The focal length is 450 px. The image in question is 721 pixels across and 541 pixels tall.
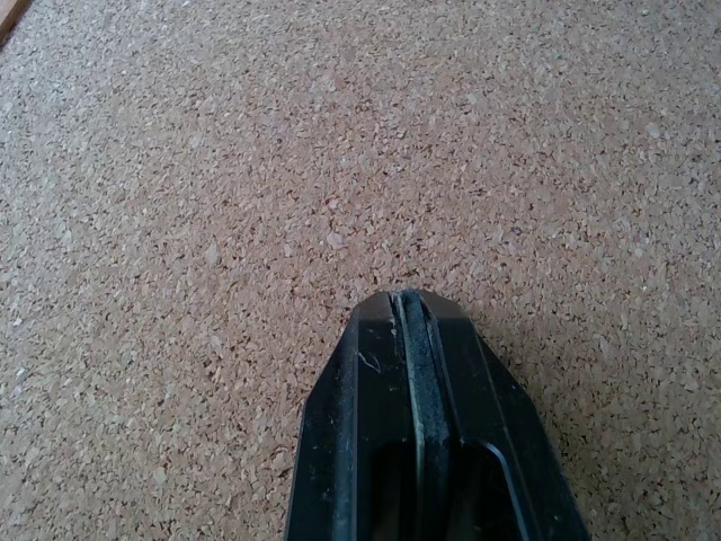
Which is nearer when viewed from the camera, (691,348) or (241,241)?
(691,348)

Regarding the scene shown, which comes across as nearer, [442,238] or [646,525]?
[646,525]

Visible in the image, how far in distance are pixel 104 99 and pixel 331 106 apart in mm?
76

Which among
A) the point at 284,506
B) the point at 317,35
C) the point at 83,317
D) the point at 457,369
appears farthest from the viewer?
the point at 317,35

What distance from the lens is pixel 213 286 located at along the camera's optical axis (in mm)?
113

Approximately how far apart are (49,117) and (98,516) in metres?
0.122

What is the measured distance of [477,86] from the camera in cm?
12.6

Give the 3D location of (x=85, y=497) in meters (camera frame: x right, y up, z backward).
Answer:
(-0.061, -0.050, -0.098)

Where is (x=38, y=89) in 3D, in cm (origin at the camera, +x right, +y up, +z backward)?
(-10.8, 6.1, -14.7)

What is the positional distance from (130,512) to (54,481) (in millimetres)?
20

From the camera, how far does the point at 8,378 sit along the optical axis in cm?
11.0

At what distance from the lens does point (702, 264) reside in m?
0.101

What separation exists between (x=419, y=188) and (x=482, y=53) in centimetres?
4.9

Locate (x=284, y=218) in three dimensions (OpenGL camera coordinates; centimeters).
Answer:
(-2.0, 1.4, -11.8)

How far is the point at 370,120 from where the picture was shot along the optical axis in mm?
126

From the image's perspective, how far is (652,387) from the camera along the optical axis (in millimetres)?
93

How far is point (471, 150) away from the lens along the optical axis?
0.119 meters

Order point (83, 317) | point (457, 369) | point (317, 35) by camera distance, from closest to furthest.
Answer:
point (457, 369)
point (83, 317)
point (317, 35)

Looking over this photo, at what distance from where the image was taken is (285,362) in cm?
10.4

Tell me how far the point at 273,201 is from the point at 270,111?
0.031m

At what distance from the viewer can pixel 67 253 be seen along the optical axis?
12.2 centimetres

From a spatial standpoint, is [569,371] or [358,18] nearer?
[569,371]
